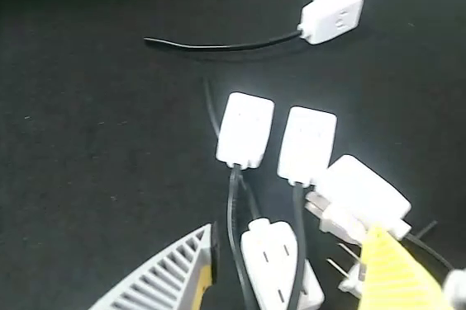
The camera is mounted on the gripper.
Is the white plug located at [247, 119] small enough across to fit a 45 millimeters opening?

yes

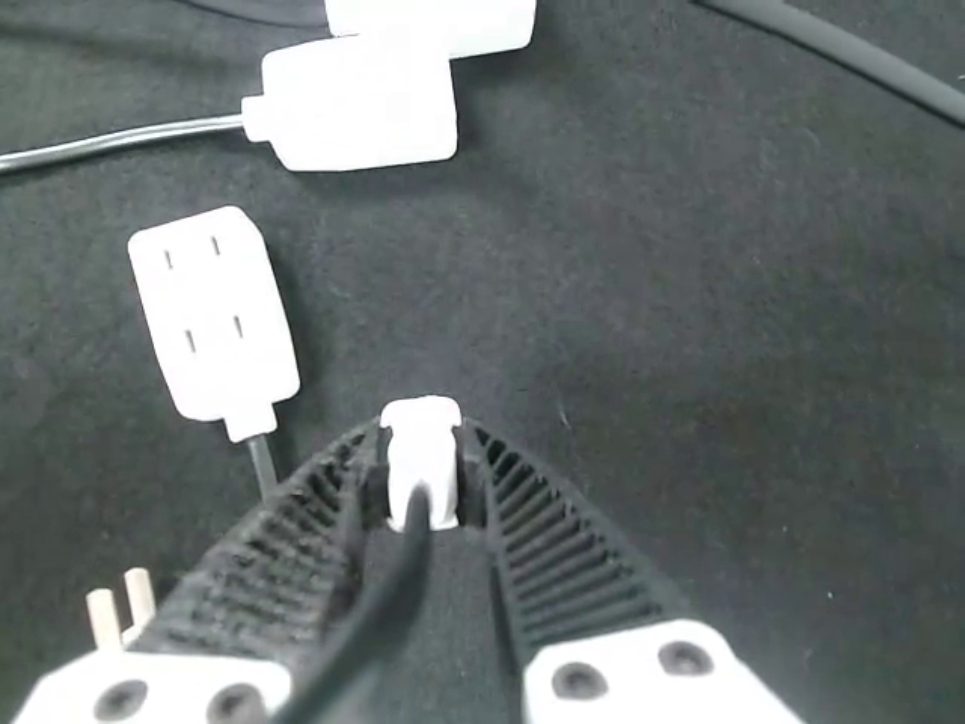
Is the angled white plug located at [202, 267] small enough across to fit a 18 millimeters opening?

no

